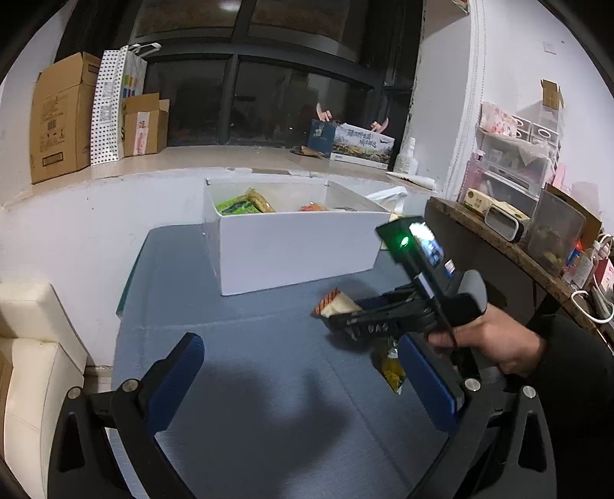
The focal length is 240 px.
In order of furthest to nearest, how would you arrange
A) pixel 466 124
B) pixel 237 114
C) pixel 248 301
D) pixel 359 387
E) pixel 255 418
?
pixel 237 114 → pixel 466 124 → pixel 248 301 → pixel 359 387 → pixel 255 418

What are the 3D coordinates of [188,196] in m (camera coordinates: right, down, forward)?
(-0.250, -0.151, 0.458)

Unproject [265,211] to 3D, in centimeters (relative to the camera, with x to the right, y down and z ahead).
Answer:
(-6.1, -8.9, 37.8)

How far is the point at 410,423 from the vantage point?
0.193 metres

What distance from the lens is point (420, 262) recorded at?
0.186 m

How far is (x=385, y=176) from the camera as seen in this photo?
0.766 m

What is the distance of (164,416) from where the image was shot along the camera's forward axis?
0.062 metres

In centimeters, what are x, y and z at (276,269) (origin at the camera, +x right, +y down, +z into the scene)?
(-3.8, 0.5, 33.6)

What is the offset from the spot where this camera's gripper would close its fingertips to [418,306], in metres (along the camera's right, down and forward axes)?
(0.105, 0.002, 0.063)

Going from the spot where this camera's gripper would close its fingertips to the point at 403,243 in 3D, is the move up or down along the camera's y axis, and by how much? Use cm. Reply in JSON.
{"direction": "up", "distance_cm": 5.4}

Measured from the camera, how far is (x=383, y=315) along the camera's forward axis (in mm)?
216

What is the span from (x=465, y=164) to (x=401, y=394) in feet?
2.937

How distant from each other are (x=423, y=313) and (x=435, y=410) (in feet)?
0.426

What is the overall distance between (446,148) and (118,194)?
1.032m

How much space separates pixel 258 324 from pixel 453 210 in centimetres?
69.8

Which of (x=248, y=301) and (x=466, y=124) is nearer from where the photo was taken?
(x=248, y=301)

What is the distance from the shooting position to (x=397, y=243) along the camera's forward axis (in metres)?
0.195

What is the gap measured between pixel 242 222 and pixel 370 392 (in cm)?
24.4

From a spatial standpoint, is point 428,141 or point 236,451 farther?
point 428,141

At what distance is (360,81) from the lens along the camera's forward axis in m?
0.876

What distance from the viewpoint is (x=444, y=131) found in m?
0.673

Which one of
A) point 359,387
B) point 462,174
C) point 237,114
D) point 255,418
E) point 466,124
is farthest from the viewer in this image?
point 237,114

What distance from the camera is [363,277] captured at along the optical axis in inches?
16.50

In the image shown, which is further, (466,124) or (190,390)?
(466,124)

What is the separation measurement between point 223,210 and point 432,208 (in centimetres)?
72.0

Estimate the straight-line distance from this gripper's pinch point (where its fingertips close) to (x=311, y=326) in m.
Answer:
0.176

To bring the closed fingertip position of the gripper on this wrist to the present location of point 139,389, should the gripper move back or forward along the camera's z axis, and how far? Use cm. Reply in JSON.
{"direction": "back", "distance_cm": 7.0}
